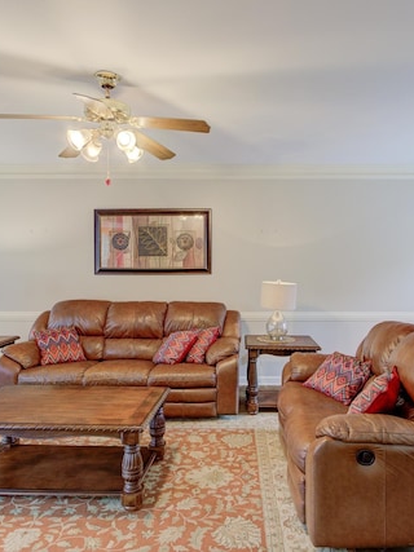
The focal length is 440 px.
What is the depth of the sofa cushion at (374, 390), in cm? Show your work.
Endpoints: (348, 412), (401, 383)
True size ≈ 33.1 cm
Size in pixels = √((401 - 348)² + (412 - 383)²) = 60 px
Depth = focal length · true size / size in pixels = 440 · 33.1 / 60 = 242.7 cm
